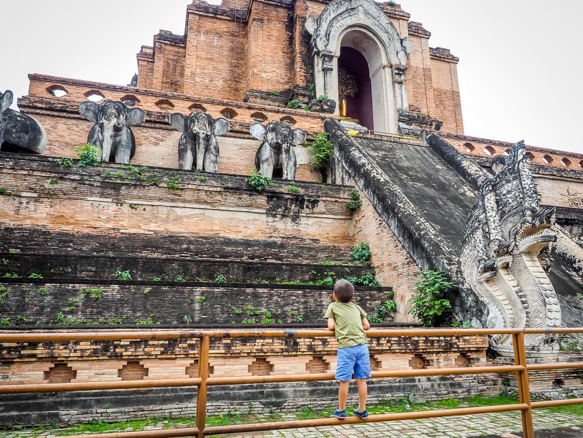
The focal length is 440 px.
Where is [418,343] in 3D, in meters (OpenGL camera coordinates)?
(1.57, -1.54, -5.44)

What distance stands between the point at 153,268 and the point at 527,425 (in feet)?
17.4

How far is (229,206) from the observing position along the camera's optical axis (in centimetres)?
896

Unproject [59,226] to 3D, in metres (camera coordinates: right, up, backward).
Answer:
(-4.14, -0.14, -7.87)

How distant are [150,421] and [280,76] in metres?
14.6

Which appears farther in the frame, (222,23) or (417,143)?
(222,23)

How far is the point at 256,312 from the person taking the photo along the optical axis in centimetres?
615

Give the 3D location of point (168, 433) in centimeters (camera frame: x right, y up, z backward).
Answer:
(-67, -117, -241)

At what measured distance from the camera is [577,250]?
8539 millimetres

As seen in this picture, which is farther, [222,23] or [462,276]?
[222,23]

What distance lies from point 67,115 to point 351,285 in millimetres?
10929

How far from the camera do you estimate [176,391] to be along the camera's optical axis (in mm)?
4496

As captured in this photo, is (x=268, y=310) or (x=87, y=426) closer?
(x=87, y=426)

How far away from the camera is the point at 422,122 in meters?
16.8

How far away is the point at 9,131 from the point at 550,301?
10553 millimetres

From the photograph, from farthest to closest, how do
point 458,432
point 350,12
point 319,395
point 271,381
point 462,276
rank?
point 350,12 → point 462,276 → point 319,395 → point 458,432 → point 271,381

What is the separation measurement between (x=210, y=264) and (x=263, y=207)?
2.38 m

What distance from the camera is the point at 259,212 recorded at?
909cm

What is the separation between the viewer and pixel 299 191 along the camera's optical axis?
9414 mm

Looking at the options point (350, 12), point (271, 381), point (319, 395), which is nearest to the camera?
point (271, 381)

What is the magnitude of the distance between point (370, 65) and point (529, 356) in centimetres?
1547

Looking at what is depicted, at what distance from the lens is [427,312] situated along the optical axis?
20.9ft

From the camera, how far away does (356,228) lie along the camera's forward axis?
9.41 m
